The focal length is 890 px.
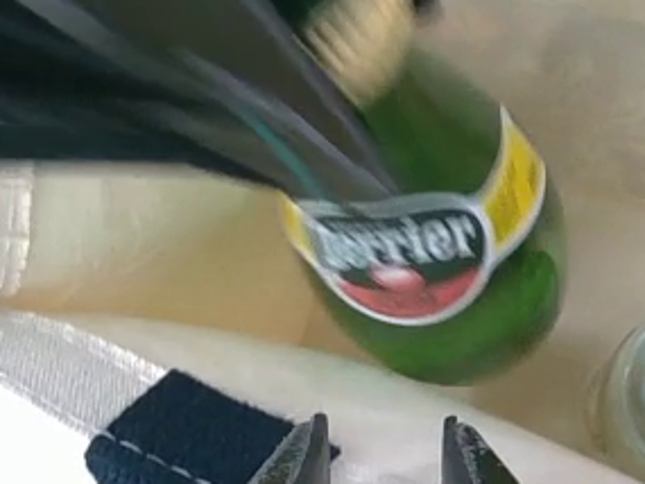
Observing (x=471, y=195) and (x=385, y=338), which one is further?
(x=385, y=338)

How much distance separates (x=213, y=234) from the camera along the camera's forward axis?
10.53 inches

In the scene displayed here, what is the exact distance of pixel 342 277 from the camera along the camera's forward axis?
17.4 centimetres

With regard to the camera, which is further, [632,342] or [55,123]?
[632,342]

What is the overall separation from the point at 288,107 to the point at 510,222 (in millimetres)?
79

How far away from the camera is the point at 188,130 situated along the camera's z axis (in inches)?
4.56

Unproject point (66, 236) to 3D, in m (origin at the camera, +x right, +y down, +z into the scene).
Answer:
(-0.059, -0.001, 0.212)

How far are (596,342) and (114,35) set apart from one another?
337 mm

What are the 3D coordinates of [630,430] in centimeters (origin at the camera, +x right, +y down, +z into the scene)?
(10.0, 6.1, 27.6)

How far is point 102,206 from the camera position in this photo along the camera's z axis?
0.721ft

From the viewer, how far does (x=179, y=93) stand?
0.334 feet

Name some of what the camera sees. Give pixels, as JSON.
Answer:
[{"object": "green glass Perrier bottle", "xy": [426, 245]}]

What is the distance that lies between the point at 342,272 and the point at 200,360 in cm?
3.8

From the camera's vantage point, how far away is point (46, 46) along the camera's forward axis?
0.345 ft

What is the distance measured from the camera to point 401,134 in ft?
0.491

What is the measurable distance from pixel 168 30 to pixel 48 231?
0.130 meters

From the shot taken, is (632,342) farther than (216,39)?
Yes

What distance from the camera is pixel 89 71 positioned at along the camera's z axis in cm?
10.8
